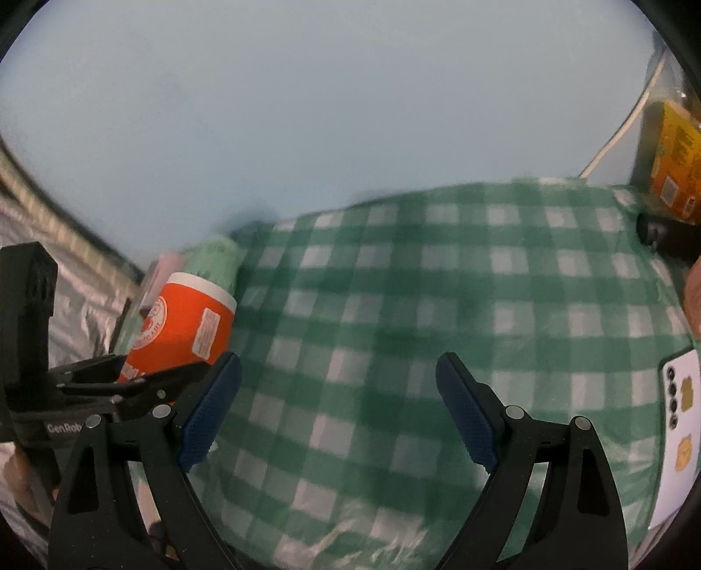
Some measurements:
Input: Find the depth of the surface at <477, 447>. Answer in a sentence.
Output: The range from the camera to the surface at <477, 447> is 3 inches.
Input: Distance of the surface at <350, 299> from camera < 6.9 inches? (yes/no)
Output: No
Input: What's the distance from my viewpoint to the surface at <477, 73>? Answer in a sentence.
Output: The z-distance from the camera to the surface at <477, 73> is 6 inches.
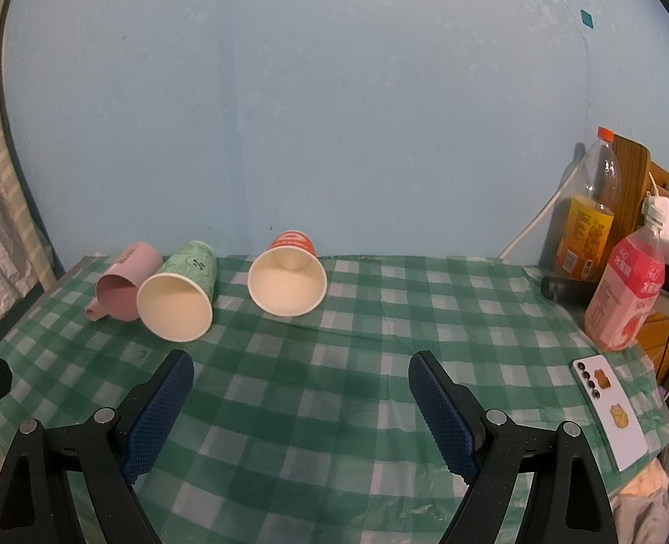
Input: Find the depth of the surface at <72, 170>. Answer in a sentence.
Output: The range from the camera to the surface at <72, 170> is 15 inches.
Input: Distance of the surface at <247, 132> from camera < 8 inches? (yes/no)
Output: No
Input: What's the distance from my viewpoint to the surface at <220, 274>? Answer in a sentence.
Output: The z-distance from the camera to the surface at <220, 274> is 17 inches.
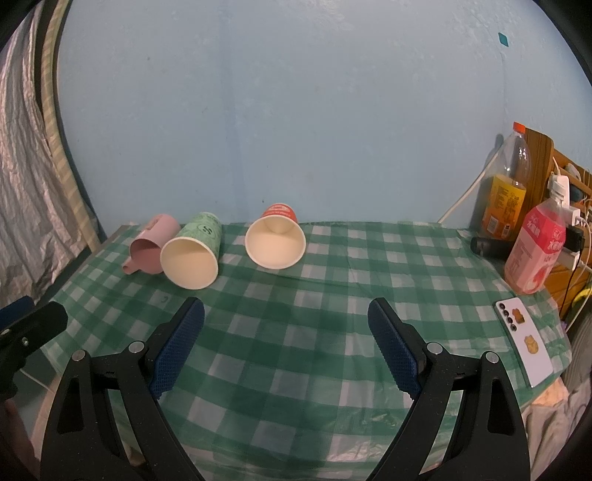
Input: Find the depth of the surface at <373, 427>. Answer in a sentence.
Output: The range from the camera to the surface at <373, 427> is 6 inches.
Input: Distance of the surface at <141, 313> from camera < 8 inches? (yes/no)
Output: No
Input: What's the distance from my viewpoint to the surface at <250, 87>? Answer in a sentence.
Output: The z-distance from the camera to the surface at <250, 87> is 13 inches.
